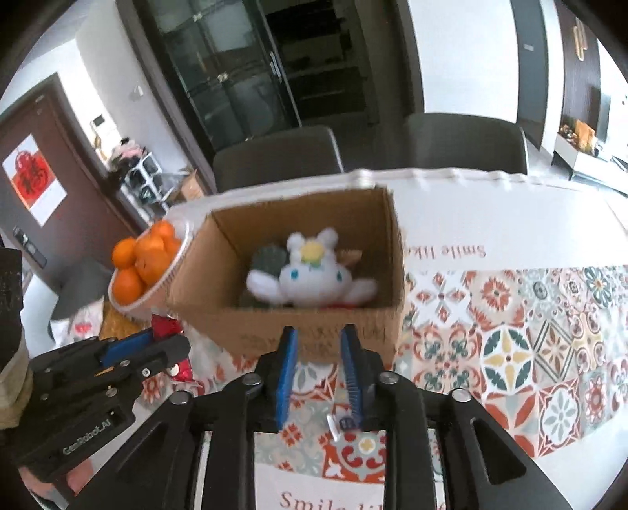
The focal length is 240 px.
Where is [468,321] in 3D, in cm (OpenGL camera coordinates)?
(20.4, -6.9, -27.6)

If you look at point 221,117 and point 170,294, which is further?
point 221,117

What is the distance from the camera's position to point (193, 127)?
132.5 cm

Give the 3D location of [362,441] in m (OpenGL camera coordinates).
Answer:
(0.052, -0.198, -0.226)

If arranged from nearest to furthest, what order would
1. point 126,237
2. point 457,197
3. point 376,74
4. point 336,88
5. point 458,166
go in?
point 457,197 < point 458,166 < point 376,74 < point 126,237 < point 336,88

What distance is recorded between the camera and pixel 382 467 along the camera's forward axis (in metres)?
0.20

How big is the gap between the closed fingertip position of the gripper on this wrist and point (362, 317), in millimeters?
47

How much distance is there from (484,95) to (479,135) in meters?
0.84

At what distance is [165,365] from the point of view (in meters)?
0.12

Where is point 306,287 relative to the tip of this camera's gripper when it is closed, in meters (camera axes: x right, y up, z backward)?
(-0.013, 0.017, -0.134)

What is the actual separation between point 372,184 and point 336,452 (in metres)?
0.50

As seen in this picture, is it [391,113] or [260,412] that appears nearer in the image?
[260,412]

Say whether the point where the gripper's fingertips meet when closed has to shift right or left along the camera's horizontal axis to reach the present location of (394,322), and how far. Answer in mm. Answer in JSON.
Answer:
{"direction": "right", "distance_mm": 55}

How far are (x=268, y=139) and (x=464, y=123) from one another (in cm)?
51.5

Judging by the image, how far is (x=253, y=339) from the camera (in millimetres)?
243

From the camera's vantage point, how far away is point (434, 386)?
0.795ft

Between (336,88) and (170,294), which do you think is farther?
(336,88)

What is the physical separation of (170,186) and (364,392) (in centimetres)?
187.6

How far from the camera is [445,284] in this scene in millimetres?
319

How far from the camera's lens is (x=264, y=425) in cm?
6.4

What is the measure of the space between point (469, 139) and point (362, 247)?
46.7cm

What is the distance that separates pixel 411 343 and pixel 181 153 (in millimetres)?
1851

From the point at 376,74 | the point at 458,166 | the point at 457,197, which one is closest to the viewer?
the point at 457,197

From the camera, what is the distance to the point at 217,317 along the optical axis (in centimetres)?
20.9

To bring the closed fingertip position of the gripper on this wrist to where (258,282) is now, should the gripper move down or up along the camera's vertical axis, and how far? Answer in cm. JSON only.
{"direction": "up", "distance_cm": 2.2}

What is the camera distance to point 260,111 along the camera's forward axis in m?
1.24

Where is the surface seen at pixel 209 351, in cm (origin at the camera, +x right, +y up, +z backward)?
(-17.6, -13.1, -34.8)
